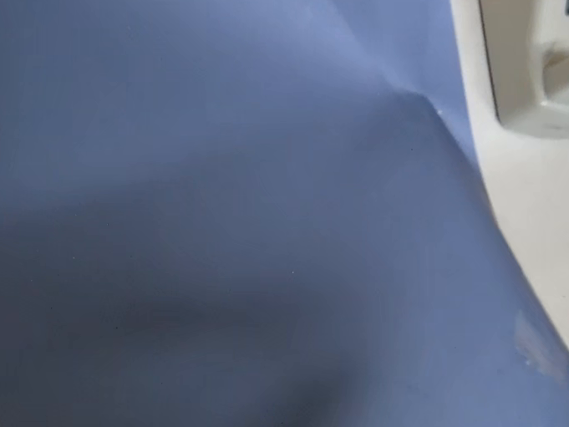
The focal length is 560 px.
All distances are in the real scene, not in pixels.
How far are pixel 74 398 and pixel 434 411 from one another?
3.19 inches

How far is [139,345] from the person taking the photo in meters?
0.121

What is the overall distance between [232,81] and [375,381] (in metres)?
0.074

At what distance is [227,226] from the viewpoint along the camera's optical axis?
12.8 centimetres

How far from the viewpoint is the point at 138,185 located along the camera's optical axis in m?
0.123

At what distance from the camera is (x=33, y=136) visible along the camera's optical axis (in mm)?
120

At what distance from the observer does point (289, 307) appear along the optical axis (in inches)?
5.10

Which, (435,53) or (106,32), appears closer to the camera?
(106,32)

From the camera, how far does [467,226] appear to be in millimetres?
146

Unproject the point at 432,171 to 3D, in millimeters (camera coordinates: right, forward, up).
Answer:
(39, 145, 10)

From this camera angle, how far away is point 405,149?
5.65 inches

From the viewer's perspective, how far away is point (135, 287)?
12.2 centimetres

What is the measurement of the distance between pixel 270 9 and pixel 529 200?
0.166 metres

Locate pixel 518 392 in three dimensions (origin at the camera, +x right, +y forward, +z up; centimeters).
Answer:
(6.0, 14.2, -4.2)

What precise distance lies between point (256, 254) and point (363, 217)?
0.028 meters

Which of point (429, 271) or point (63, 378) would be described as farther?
point (429, 271)

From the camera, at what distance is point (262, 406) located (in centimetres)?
12.5

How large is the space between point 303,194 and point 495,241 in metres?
0.056

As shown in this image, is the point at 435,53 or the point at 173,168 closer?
the point at 173,168

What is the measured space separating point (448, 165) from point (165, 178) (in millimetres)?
74

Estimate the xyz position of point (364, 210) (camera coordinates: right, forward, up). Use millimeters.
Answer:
(20, 138, 1)
